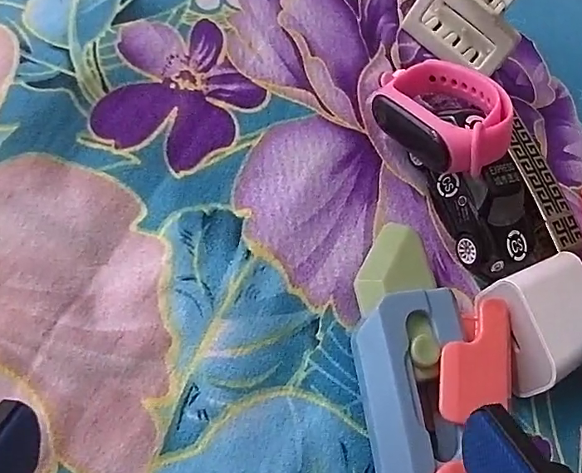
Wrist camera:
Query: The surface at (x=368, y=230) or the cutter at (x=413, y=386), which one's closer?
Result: cutter at (x=413, y=386)
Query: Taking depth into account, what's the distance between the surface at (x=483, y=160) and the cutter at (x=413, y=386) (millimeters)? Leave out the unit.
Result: 84
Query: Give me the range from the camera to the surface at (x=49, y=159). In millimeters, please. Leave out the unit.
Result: 164
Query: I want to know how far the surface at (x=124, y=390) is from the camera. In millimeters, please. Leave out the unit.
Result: 140
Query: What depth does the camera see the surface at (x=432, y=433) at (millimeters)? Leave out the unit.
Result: 142
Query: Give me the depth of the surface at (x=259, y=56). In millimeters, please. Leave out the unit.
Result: 207
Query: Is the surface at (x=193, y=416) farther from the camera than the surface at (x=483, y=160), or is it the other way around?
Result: surface at (x=483, y=160)
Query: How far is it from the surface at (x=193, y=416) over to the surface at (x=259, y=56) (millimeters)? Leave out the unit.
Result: 145
